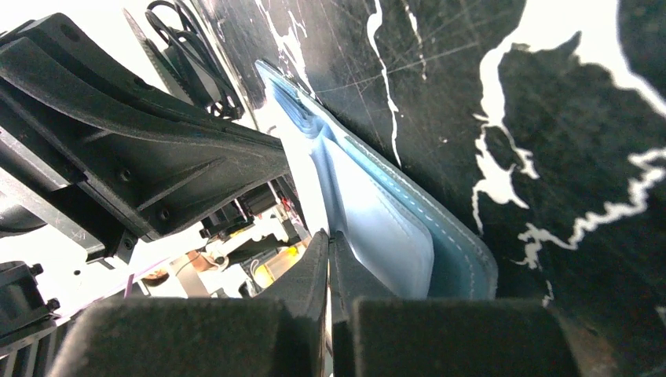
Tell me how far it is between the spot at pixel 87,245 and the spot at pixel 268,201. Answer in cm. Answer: 39.5 centimeters
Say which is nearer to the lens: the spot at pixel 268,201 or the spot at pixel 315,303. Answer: the spot at pixel 315,303
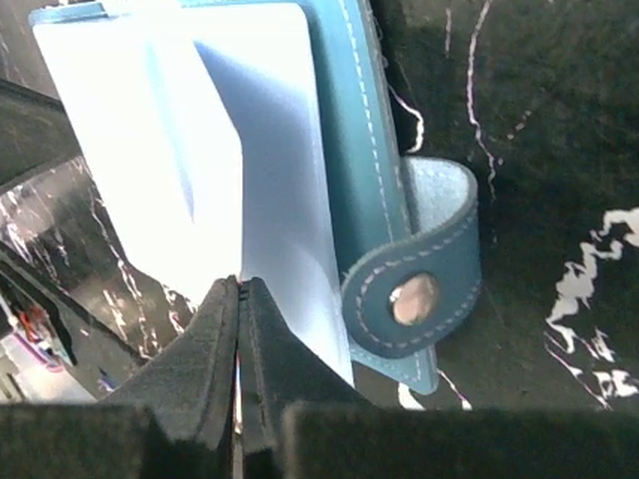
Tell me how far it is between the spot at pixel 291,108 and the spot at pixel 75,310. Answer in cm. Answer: 36.4 centimeters
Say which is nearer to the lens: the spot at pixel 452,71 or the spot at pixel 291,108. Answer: the spot at pixel 452,71
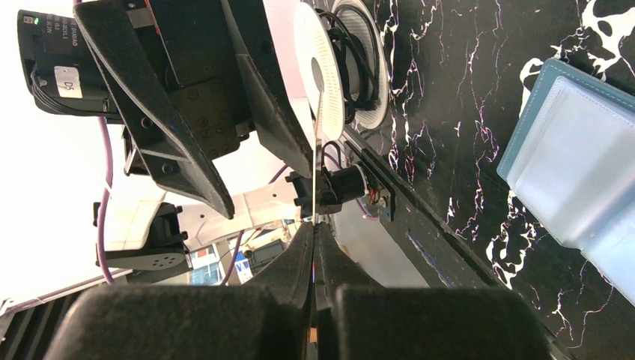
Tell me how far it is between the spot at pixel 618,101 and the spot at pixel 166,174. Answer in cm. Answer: 25.5 centimeters
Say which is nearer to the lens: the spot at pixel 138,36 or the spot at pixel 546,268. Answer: the spot at pixel 138,36
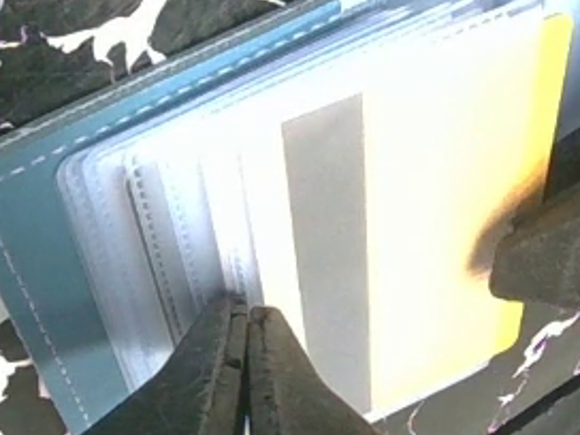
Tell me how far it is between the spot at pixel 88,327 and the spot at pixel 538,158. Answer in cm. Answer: 8.1 centimeters
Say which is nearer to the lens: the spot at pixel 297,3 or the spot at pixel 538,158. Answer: the spot at pixel 297,3
